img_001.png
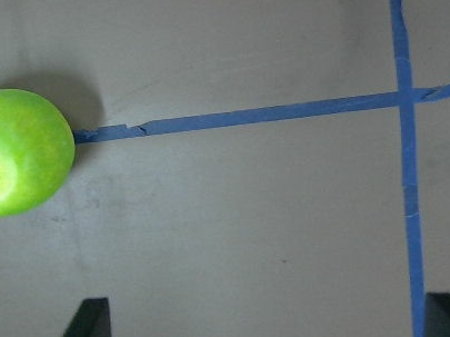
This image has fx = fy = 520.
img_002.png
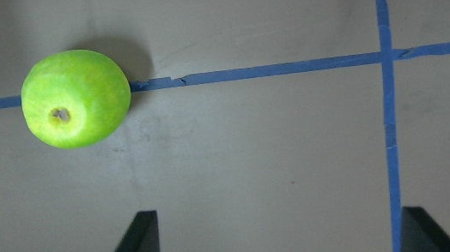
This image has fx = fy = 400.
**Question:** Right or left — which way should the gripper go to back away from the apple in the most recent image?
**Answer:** Right

